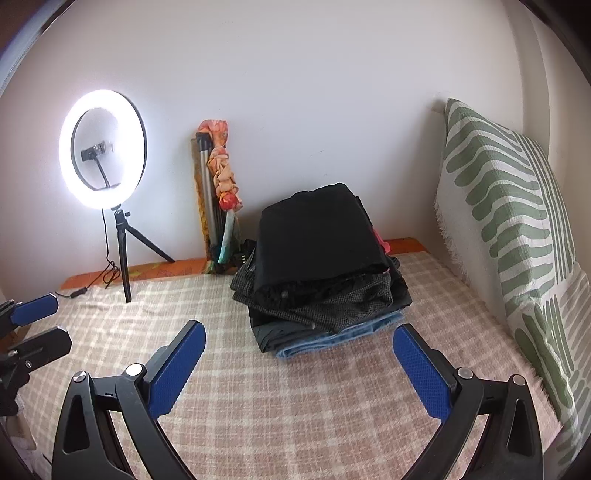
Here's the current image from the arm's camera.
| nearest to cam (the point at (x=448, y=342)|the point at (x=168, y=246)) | the point at (x=448, y=342) |
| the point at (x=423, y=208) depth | 571 mm |
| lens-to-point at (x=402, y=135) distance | 457 mm |
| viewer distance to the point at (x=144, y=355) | 288 mm |
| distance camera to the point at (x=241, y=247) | 468 mm |
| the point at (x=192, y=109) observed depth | 364 mm |
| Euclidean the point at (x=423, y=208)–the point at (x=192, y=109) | 637 mm |
